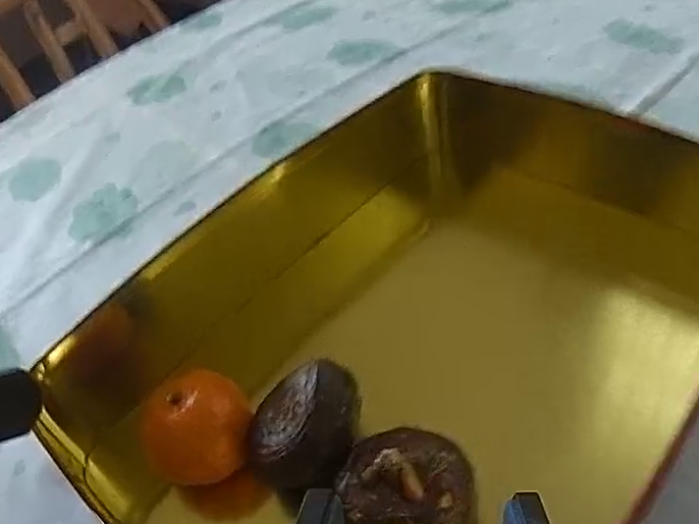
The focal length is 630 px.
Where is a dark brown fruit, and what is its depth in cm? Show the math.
Location: (307, 425)
Edge pixels: (272, 486), (341, 365)
Span in the image = sqrt((341 - 272)^2 + (486 - 365)^2) = 139 px
Actual span: about 4.1 cm
Distance from the camera = focal length * actual span / span in the image = 630 * 4.1 / 139 = 18.6 cm
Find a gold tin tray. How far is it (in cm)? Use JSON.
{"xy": [621, 308], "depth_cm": 22.8}
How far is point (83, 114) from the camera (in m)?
0.413
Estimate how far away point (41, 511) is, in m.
0.193
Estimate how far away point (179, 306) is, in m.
0.219
